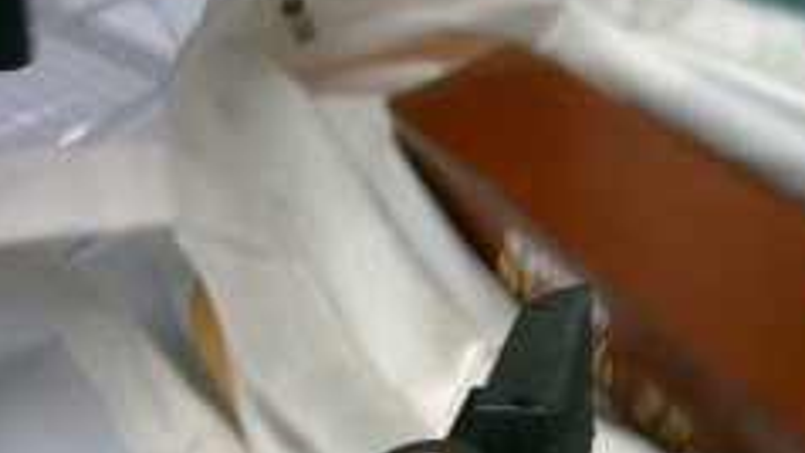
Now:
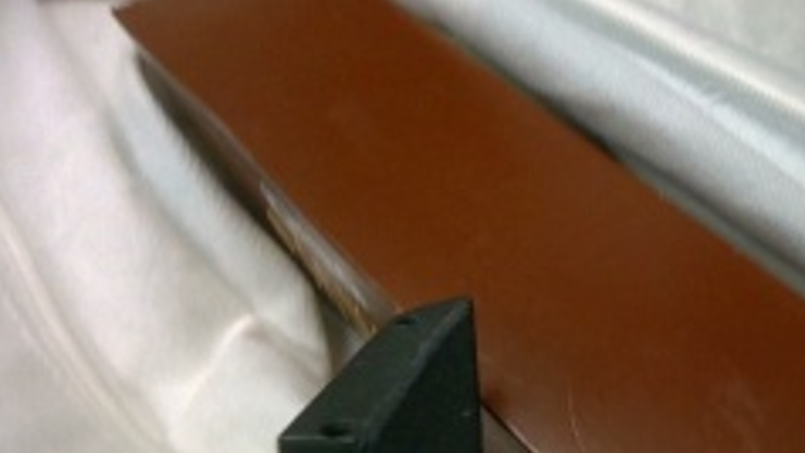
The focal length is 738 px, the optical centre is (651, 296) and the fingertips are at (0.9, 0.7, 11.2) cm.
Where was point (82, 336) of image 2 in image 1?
[364, 353]
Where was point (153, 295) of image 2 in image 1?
[413, 322]
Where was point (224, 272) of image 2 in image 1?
[462, 306]
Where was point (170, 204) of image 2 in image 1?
[421, 253]
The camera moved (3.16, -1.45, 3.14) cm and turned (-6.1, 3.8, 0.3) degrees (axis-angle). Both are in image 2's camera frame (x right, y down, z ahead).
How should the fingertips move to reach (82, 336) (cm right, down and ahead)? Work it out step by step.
Match in image 1: (364, 353)
Lens distortion: small
Corrected for the turn = (364, 353) rotated by (6.1, -3.8, -0.3) degrees = (307, 276)
Shift in x = 307 - 82 = 225 px
Pixels from centre = 307 - 651 = -344 px
Depth = (focal length · move right - pixels from centre · move ahead) / shift = (738 · 3.16 - (-344) · 3.14) / 225 = (2332.08 - (-1080.16)) / 225 = 3412.24 / 225 = 15.2 cm
Right of the camera ≈ -11.9 cm
Down from the camera ≈ 0.8 cm
Offset = (right, down, depth) - fingertips = (-11.9, 0.8, 15.2) - (0.9, 0.7, 11.2) = (-12.8, 0.1, 4.0) cm
Between the fingers? no
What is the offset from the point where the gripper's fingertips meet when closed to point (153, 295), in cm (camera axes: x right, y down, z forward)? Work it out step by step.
Match in image 1: (413, 322)
Lens distortion: small
Corrected for the turn = (413, 322) rotated by (6.1, -3.8, -0.3) degrees = (357, 244)
Shift in x = 357 - 153 = 204 px
Pixels from centre = 357 - 651 = -294 px
Depth = (focal length · move right - pixels from centre · move ahead) / shift = (738 · 3.16 - (-294) · 3.14) / 204 = (2332.08 - (-923.16)) / 204 = 3255.24 / 204 = 16.0 cm
Right of the camera = (x - centre x) · depth / focal length = (153 - 651) · 16.0 / 738 = -10.8 cm
Down from the camera = (y - centre y) · depth / focal length = (295 - 296) · 16.0 / 738 = 0.0 cm
Offset = (right, down, depth) - fingertips = (-10.8, 0.0, 16.0) - (0.9, 0.7, 11.2) = (-11.7, -0.7, 4.8) cm
Between the fingers? no
